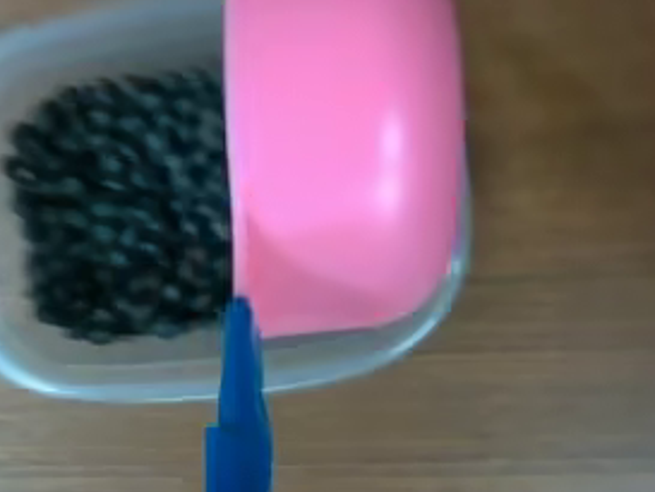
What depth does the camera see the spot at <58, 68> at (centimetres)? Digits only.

24.1

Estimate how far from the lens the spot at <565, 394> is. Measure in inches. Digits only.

12.4

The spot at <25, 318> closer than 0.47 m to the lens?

yep

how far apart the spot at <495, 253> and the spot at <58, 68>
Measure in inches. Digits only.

6.9

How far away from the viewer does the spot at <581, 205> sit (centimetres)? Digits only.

30.9

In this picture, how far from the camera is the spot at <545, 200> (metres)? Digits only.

0.309

